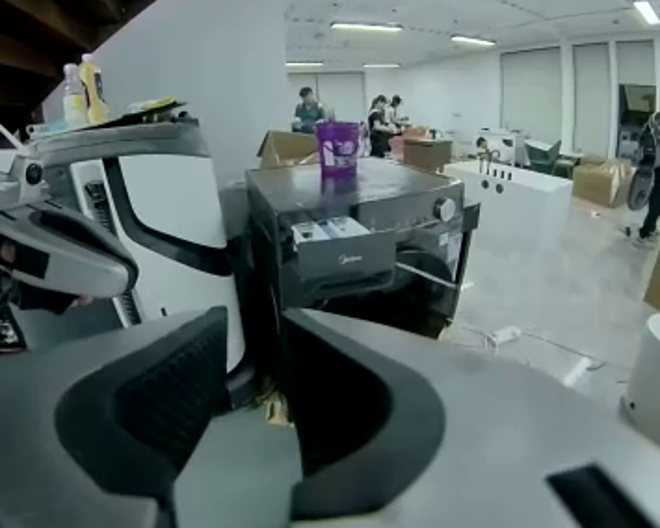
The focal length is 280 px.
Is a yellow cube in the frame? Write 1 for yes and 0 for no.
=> 0
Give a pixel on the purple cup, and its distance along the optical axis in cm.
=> column 341, row 145, 94 cm
